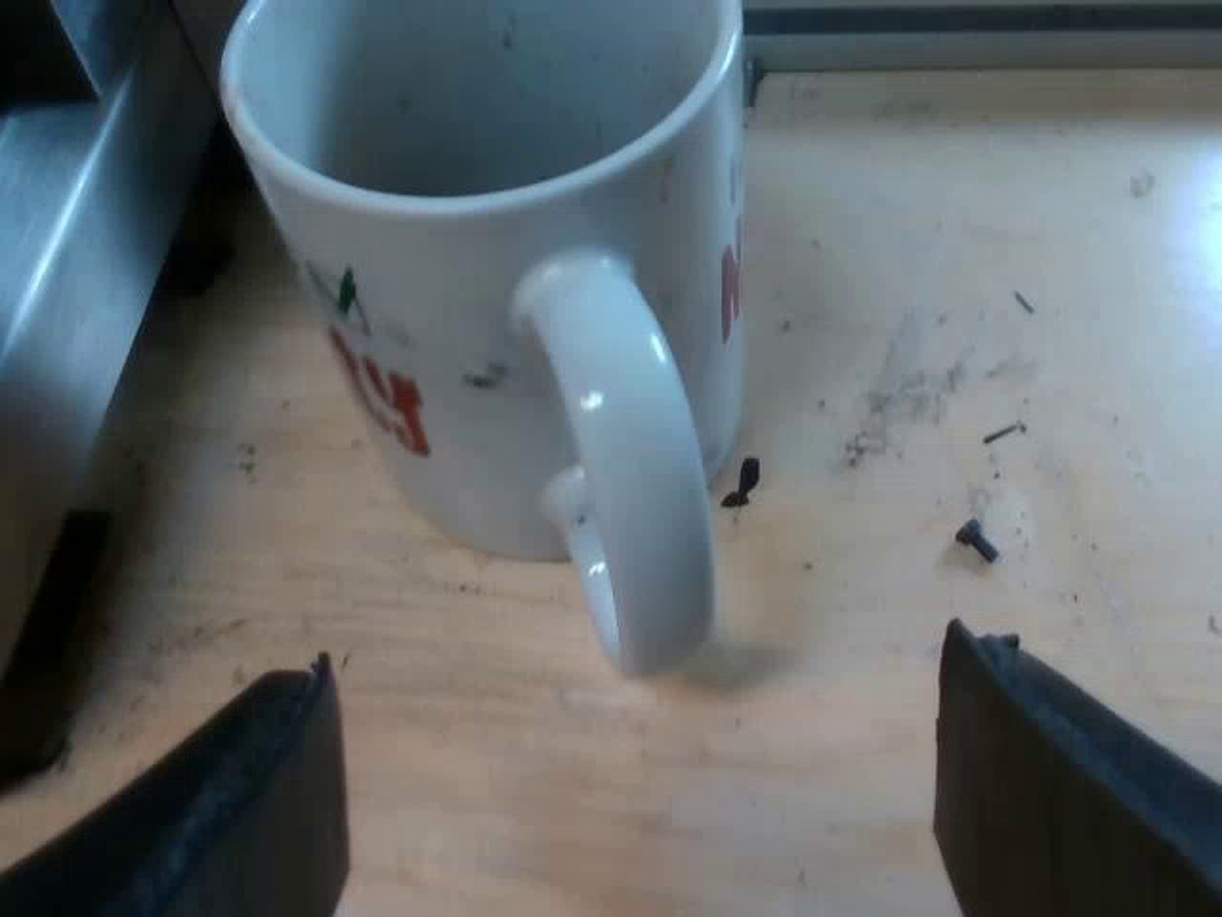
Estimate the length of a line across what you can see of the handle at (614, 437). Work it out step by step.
Physical size ≈ 6.8 cm
Edge pixels: (586, 250), (651, 673)
Size in pixels = √((651 − 586)² + (673 − 250)²) = 428 px
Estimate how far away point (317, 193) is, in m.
0.175
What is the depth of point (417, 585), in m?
0.242
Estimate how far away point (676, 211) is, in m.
0.184
